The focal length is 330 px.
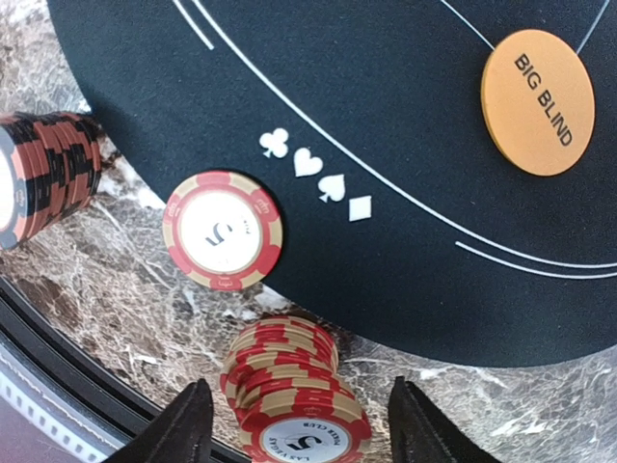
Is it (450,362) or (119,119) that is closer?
(119,119)

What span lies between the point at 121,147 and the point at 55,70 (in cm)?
4.6

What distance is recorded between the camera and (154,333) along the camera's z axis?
12.3cm

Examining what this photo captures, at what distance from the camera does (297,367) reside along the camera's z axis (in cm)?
9.0

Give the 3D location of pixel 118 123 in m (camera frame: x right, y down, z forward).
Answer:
(-0.061, -0.036, 0.095)

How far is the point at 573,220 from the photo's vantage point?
9.6 centimetres

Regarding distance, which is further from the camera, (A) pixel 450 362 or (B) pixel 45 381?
(B) pixel 45 381

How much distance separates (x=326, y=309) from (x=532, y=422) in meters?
0.152

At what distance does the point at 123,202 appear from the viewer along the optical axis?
106 millimetres

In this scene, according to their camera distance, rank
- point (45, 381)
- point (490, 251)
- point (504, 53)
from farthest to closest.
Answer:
1. point (45, 381)
2. point (490, 251)
3. point (504, 53)

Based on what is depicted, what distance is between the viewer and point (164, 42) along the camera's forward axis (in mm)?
86

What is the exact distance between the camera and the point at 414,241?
0.103 metres

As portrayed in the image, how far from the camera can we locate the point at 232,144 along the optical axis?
9.6cm

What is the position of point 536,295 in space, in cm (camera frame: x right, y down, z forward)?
(9.4, 2.5, 10.7)

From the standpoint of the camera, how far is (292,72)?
0.289 ft

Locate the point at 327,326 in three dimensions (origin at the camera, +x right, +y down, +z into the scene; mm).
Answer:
(10, 34, 117)

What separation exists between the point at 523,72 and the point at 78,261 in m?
0.177

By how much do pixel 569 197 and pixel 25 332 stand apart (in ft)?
0.857

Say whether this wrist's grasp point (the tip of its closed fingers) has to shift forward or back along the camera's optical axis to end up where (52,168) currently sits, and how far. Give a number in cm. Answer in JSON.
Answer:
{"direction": "back", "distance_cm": 1.8}

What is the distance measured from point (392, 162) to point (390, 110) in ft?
0.051

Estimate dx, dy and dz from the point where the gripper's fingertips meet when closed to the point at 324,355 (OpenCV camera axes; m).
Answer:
(0.008, -0.011, 0.011)

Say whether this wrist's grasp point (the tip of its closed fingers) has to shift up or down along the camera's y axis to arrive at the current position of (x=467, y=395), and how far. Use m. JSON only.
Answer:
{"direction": "down", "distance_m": 0.024}

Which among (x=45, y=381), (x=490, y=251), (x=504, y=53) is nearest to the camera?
(x=504, y=53)

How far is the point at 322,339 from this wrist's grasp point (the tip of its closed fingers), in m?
0.024

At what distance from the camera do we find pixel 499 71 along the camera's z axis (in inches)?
3.15

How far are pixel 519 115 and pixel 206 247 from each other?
10.9 centimetres

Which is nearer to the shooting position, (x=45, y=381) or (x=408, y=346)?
(x=408, y=346)
